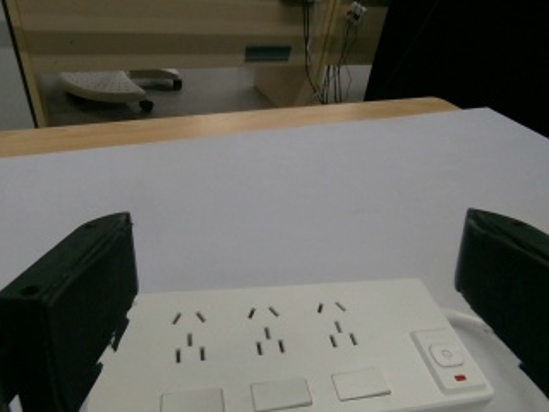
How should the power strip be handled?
Hold it by its outer casing, keeping clear of the sockets.
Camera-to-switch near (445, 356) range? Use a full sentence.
In this image, the depth of the switch near (445, 356) is roughly 8.7 inches.
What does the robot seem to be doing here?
It seems to be positioning its open gripper over a power strip, though the exact task isn't clear.
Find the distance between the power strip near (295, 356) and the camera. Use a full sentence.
Seen from the camera, the power strip near (295, 356) lies at a depth of 8.1 inches.
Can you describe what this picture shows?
A white power strip lies on a white-covered table between two black gripper fingers, with a wooden desk or cabinet, hanging cables and a wheeled base in the background.
